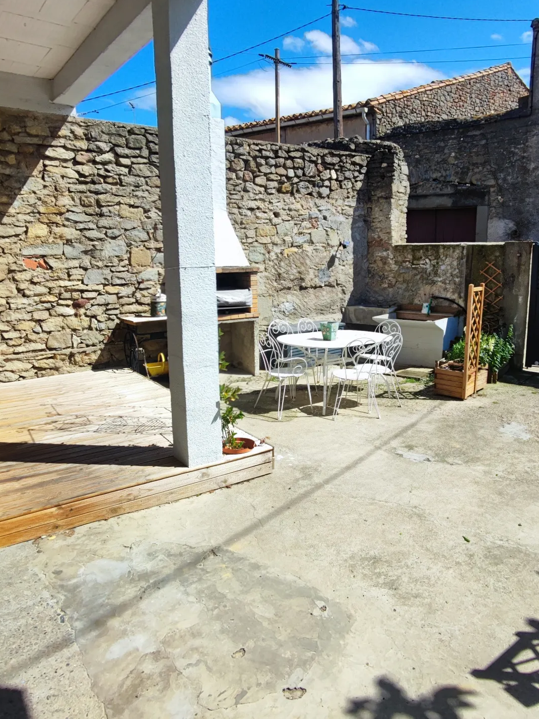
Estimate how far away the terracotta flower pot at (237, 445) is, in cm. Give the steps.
Edge pixels: (223, 446), (255, 445)
True size ≈ 22.5 cm
Size in the image = √((255 − 223)² + (446 − 445)²) = 32 px
Focal length ≈ 510 px
Depth = focal length × true size / size in the image = 510 × 22.5 / 32 = 358.6 cm
